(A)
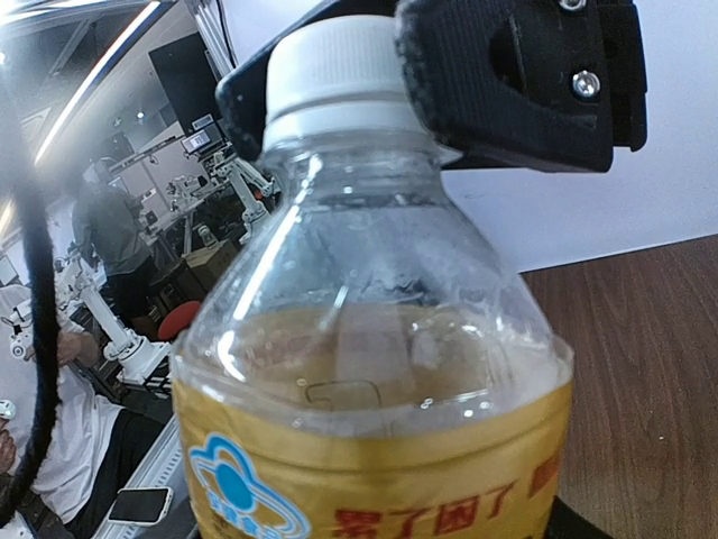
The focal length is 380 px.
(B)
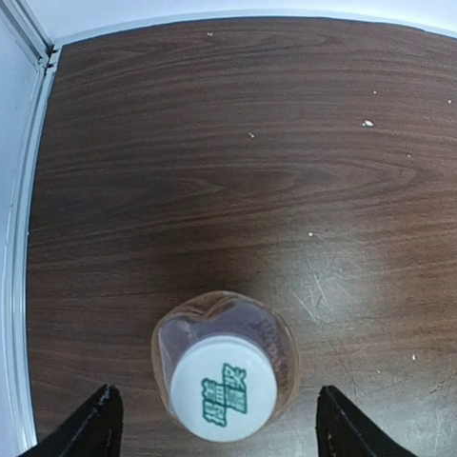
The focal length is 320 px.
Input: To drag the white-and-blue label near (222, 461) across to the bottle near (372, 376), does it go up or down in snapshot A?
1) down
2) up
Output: 2)
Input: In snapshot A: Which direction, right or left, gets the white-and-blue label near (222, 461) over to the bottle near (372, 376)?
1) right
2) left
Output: 1)
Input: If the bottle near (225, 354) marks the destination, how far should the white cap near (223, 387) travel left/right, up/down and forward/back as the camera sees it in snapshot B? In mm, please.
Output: right: 1 millimeter / up: 9 millimeters / forward: 2 millimeters
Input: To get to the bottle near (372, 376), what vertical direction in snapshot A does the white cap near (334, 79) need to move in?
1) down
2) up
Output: 1)
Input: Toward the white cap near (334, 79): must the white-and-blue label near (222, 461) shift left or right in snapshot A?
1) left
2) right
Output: 2)
